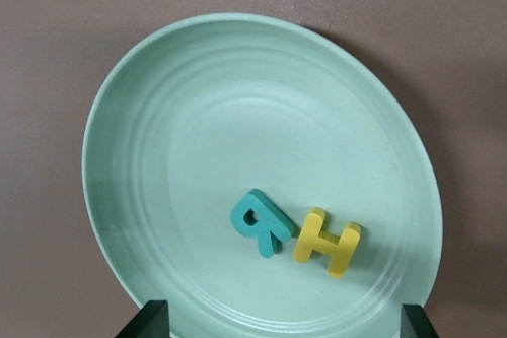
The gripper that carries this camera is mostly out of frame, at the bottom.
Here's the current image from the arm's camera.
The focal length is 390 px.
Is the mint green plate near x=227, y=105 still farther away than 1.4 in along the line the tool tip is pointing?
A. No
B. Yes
B

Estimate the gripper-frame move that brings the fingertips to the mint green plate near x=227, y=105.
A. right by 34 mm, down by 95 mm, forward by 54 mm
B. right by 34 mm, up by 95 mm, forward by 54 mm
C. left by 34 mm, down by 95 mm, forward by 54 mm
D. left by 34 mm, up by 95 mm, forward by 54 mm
D

